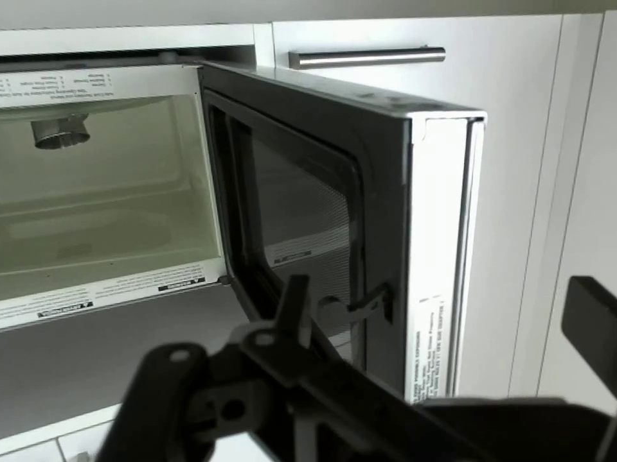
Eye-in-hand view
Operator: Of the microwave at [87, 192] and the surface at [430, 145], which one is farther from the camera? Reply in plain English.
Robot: In this photo, of the surface at [430, 145] and the microwave at [87, 192], the more distant one is the microwave at [87, 192].
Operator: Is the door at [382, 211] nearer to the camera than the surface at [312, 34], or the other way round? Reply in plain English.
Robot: Of the door at [382, 211] and the surface at [312, 34], the one nearer the lens is the door at [382, 211].
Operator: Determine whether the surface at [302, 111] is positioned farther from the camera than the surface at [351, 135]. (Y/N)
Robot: Y
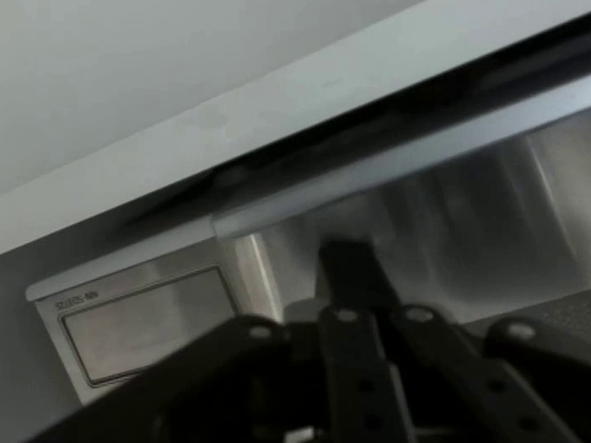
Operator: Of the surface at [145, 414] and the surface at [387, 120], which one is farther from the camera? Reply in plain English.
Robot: In this photo, of the surface at [387, 120] and the surface at [145, 414], the more distant one is the surface at [387, 120].
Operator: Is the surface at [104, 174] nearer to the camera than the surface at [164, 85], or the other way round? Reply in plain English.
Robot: Of the surface at [104, 174] and the surface at [164, 85], the one nearer the lens is the surface at [104, 174].
